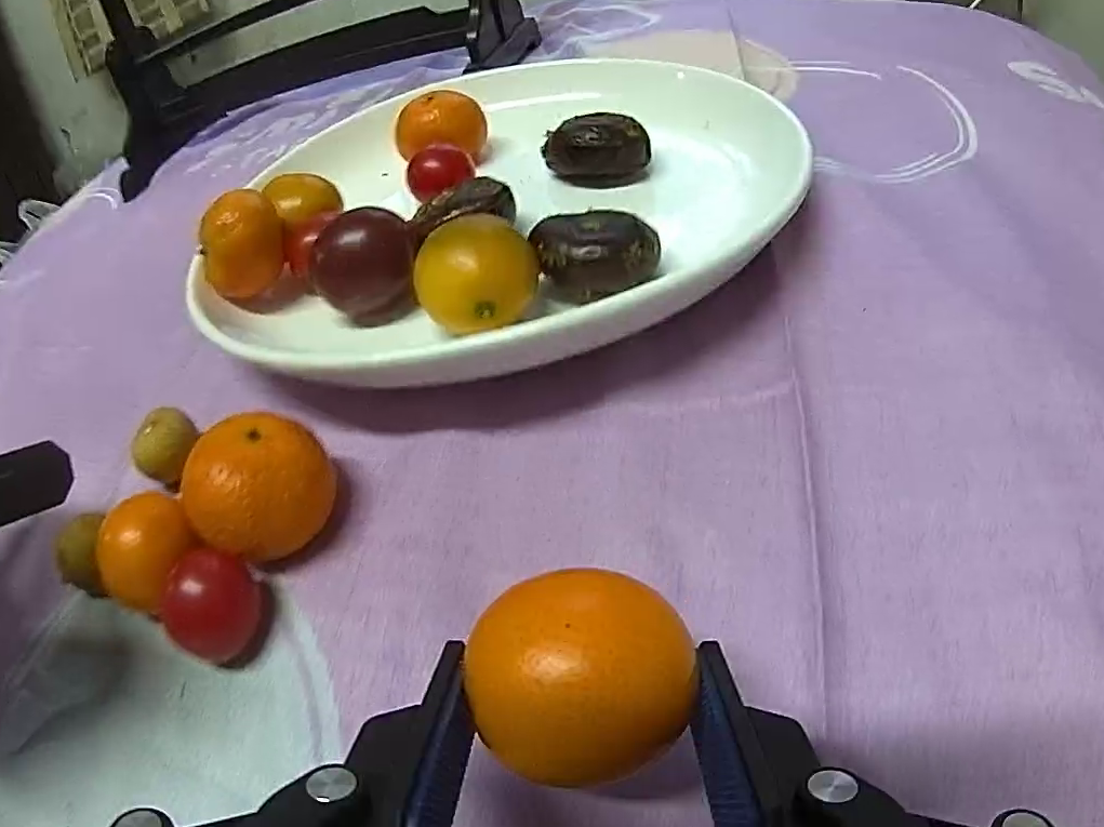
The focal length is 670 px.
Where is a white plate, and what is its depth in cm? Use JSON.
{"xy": [733, 161], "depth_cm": 25.4}
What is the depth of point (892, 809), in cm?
7.0
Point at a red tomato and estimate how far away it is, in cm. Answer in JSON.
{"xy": [211, 605], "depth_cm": 14.4}
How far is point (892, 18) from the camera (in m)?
0.37
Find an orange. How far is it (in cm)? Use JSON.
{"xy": [577, 669], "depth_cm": 9.8}
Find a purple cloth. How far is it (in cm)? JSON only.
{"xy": [1015, 483], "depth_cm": 14.7}
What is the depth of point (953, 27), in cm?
35.3
